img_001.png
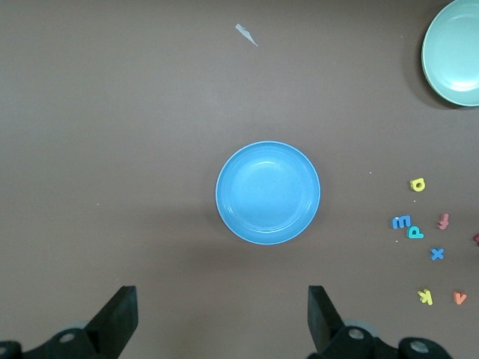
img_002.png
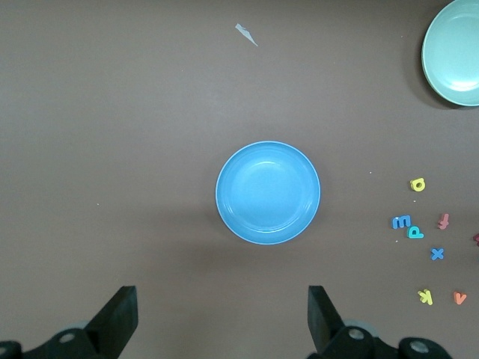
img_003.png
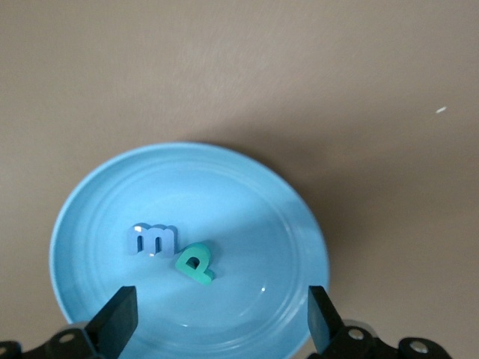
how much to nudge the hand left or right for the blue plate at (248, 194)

0.6 inches right

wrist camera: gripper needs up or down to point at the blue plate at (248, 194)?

Up

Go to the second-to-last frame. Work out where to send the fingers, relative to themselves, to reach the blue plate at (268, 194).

2.4 inches right, 0.2 inches up and 15.8 inches forward

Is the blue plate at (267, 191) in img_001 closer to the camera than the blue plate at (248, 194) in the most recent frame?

No

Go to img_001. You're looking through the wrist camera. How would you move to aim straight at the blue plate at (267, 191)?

2.3 inches right and 0.4 inches up

